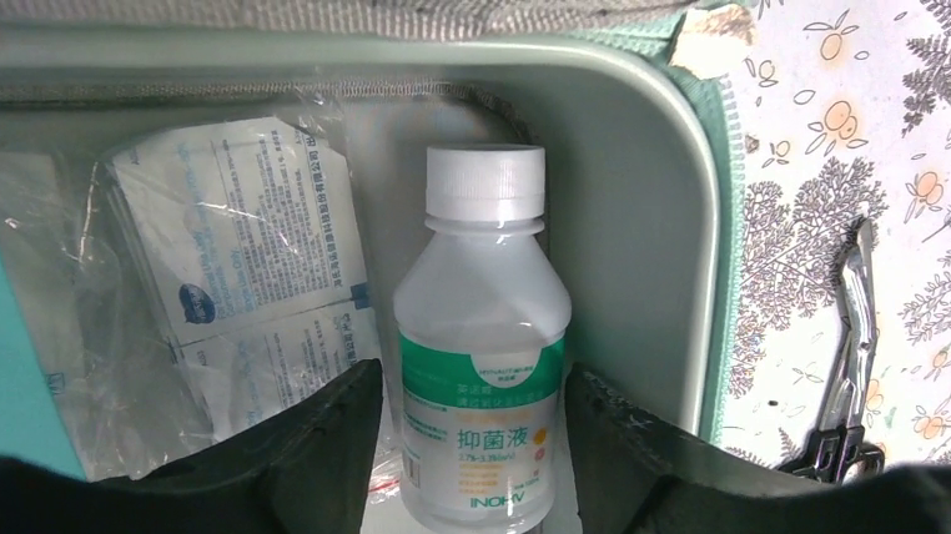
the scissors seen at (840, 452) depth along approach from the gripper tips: 0.026 m.
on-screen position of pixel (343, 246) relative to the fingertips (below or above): Above.
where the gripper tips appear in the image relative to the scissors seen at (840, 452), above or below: Above.
